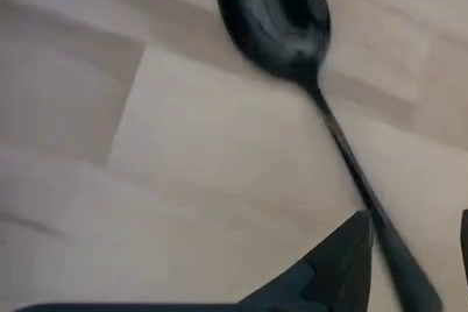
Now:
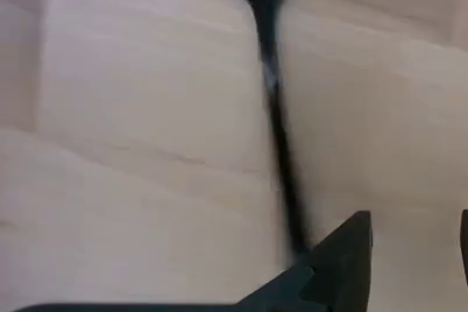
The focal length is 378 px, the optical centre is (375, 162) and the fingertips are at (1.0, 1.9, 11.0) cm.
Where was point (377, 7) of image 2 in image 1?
[364, 102]
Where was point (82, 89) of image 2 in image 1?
[149, 137]
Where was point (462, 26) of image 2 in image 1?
[419, 119]
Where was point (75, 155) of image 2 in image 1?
[131, 184]
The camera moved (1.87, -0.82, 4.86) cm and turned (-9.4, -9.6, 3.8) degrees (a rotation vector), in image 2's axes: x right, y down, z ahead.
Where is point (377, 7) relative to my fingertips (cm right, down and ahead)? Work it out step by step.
In image 1: (364, 102)
Lens distortion: small
Corrected for the turn = (364, 102) rotated by (9.4, 9.6, -3.8) degrees = (422, 34)
Parallax in x = 422 - 377 = 45 px
Pixels from centre = 422 - 375 = 47 px
Depth = (focal length * move right - pixels from centre * move ahead) / parallax = (378 * 1.87 - 47 * 4.86) / 45 = (706.86 - 228.42) / 45 = 478.44 / 45 = 10.6 cm
Right of the camera = (x - centre x) * depth / focal length = (377 - 375) * 10.6 / 378 = 0.1 cm
Down from the camera = (y - centre y) * depth / focal length = (7 - 162) * 10.6 / 378 = -4.3 cm
From the fingertips = (right, down, depth) - fingertips = (0.1, -4.3, 10.6) - (1.0, 1.9, 11.0) = (-0.9, -6.2, -0.4) cm
Between the fingers? no
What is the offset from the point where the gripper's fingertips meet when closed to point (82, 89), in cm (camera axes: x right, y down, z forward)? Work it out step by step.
In image 1: (149, 137)
Lens distortion: small
Corrected for the turn = (149, 137) rotated by (9.4, 9.6, -3.8) degrees = (221, 90)
Parallax in x = 221 - 82 = 139 px
Pixels from centre = 221 - 375 = -154 px
Depth = (focal length * move right - pixels from centre * move ahead) / parallax = (378 * 1.87 - (-154) * 4.86) / 139 = (706.86 - (-748.44)) / 139 = 1455.3 / 139 = 10.5 cm
Right of the camera: about -8.3 cm
Down from the camera: about -2.1 cm
From the fingertips = (right, down, depth) - fingertips = (-8.3, -2.1, 10.5) - (1.0, 1.9, 11.0) = (-9.3, -4.0, -0.5) cm
Between the fingers? no
